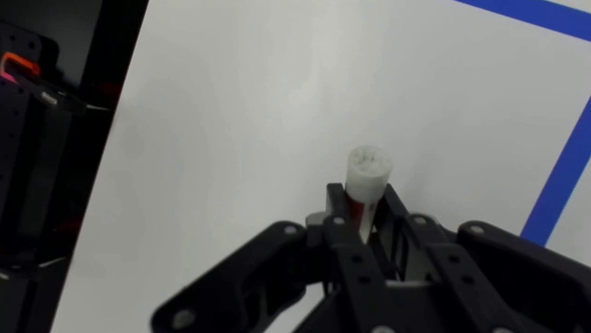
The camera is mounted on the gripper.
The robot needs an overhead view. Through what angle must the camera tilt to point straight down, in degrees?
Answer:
10°
